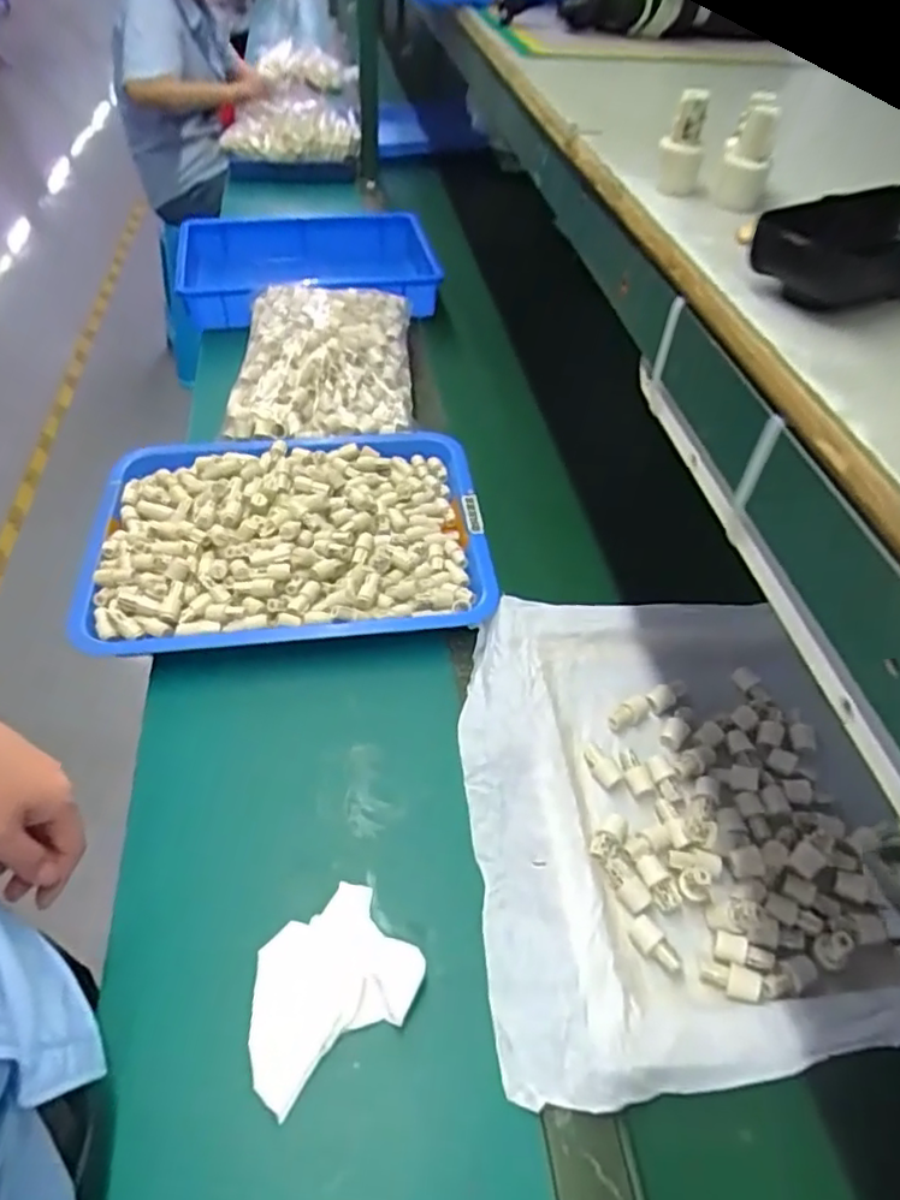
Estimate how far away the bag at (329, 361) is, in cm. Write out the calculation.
Edge pixels: (226, 404), (412, 402)
Physical span ≈ 26.4 cm
Span in pixels = √((412 - 226)² + (404 - 402)²) = 186 px
Focal length ≈ 740 px
Depth = focal length × physical span / span in pixels = 740 × 26.4 / 186 = 105.0 cm
